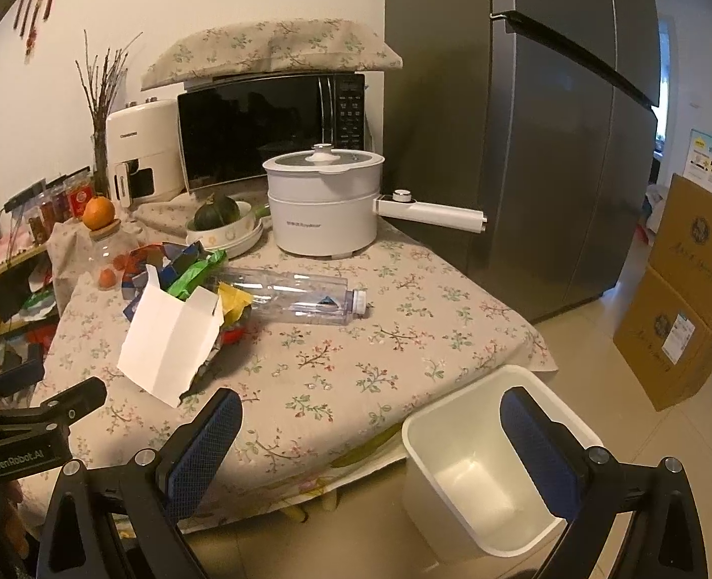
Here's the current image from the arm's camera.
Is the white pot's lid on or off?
On the pot
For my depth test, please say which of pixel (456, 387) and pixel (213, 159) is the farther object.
pixel (213, 159)
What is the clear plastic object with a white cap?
Bottle
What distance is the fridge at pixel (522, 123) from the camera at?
47.6 cm
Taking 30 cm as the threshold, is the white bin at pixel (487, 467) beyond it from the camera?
yes
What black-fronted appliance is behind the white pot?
Microwave
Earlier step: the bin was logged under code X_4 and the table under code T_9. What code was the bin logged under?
The bin was logged under code X_4.
